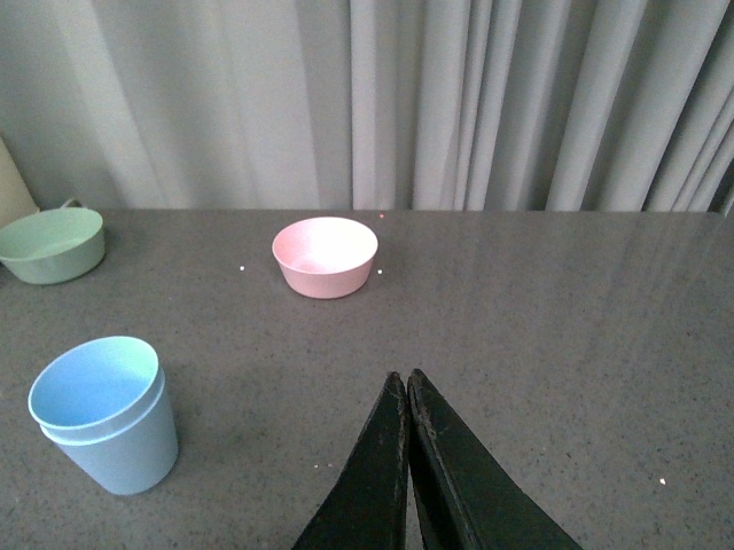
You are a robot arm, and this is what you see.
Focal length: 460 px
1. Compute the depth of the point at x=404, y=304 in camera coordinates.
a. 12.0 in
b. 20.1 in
b. 20.1 in
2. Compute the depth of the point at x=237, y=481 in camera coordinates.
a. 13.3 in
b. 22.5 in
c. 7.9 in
a. 13.3 in
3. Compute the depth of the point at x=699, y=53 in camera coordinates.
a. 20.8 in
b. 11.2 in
a. 20.8 in
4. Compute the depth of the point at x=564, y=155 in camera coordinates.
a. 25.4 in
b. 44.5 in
a. 25.4 in
